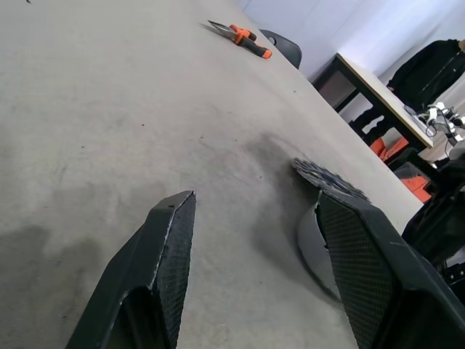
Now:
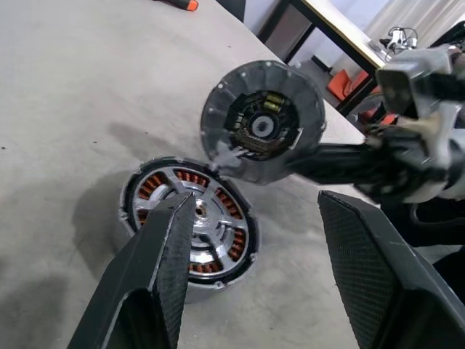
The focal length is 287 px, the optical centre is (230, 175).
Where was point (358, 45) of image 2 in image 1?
[399, 113]
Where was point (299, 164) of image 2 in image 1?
moved
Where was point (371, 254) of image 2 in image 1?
on the gripper
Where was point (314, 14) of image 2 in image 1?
[360, 81]
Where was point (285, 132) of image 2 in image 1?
moved
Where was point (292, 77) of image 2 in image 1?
moved
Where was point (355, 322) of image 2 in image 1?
on the gripper
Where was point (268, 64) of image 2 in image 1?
moved
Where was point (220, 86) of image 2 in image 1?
moved
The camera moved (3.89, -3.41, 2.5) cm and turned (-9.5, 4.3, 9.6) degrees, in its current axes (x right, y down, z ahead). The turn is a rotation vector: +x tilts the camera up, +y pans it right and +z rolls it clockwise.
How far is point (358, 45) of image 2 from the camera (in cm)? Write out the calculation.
In image 1: (399, 113)
Lens distortion: small
Without the rotation = (399, 113) rotated by (9.5, -4.3, -9.6) degrees = (363, 38)
Shift in y = 38 - 45 = -7 px, too small to triangulate
Depth by eye ~ 114.3 cm
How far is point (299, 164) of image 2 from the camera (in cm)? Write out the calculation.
In image 1: it moved, so can't triangulate
Depth by eye ~ 17.7 cm
